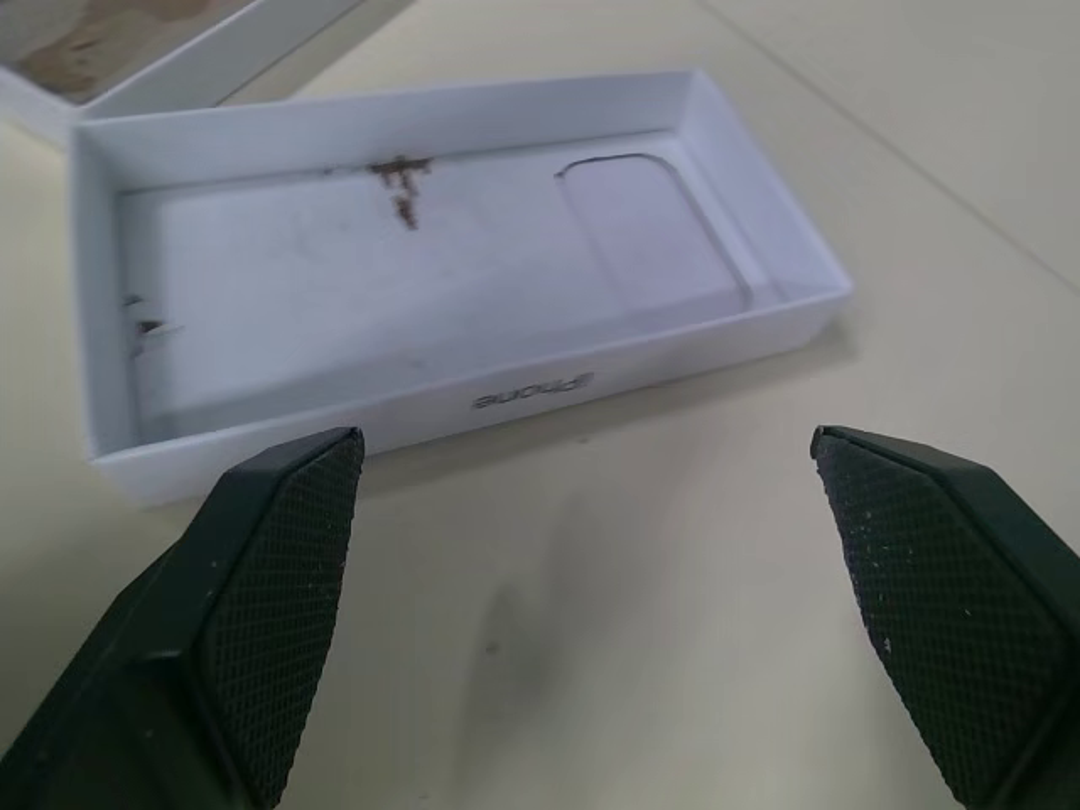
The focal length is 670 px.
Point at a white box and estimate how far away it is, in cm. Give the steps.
Pixel: (458, 270)
Opposite edges: (79, 315), (820, 240)
Apparent size = √((820 − 79)² + (315 − 240)²) = 745 px
Actual size ≈ 20.9 cm
Depth = focal length × actual size / apparent size = 670 × 20.9 / 745 = 18.8 cm
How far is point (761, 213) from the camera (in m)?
0.229
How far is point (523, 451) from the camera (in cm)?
17.3
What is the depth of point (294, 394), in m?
0.168
